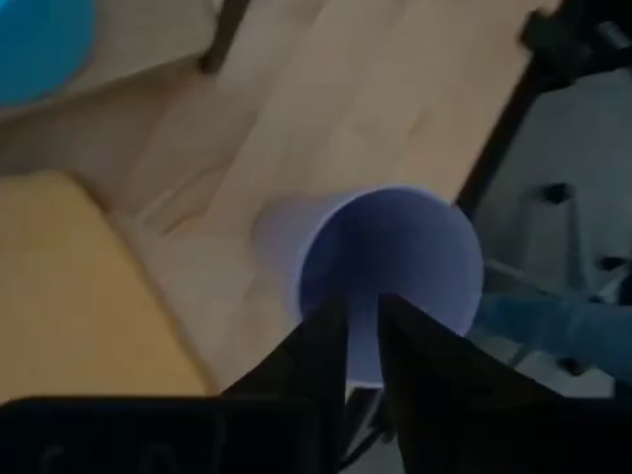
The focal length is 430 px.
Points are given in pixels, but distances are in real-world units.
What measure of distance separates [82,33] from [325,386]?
0.570 feet

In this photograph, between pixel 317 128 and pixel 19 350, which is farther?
pixel 317 128

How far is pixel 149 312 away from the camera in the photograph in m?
0.248

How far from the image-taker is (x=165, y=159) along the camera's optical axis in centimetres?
24.5

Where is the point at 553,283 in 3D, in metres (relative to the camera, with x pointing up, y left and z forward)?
(-0.138, -0.702, 1.235)

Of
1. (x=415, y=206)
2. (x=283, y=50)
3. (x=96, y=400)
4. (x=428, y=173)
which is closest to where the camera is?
(x=96, y=400)

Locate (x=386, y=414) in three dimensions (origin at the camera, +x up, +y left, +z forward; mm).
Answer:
(-129, -51, 307)

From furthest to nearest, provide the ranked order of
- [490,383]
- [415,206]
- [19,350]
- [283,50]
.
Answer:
[283,50] > [19,350] > [415,206] > [490,383]

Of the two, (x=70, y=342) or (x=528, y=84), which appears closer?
(x=70, y=342)

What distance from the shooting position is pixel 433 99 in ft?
0.971

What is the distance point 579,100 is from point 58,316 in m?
1.380

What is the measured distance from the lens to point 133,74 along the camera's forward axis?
0.663 feet

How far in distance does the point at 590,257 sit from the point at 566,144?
349 millimetres

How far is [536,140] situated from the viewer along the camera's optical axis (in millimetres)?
1162

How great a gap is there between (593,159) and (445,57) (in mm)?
1187

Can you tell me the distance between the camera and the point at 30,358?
22.6 centimetres

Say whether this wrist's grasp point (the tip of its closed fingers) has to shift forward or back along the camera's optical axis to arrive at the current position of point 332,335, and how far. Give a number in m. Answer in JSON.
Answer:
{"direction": "back", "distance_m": 0.031}

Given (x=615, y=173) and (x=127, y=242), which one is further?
(x=615, y=173)

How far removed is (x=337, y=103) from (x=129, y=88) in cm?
12.2

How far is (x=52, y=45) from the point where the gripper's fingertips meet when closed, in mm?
141

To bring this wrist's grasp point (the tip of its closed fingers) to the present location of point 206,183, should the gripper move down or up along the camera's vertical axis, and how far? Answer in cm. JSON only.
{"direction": "up", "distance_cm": 5.2}

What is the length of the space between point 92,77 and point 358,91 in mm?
155

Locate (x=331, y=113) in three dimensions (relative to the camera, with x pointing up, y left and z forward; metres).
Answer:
(0.079, -0.010, 0.273)

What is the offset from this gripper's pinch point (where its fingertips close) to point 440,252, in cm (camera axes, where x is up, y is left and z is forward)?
(1.4, -4.1, 7.4)

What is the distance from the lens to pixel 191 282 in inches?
10.31

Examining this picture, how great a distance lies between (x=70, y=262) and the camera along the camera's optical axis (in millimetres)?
227

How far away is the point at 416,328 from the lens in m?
0.080
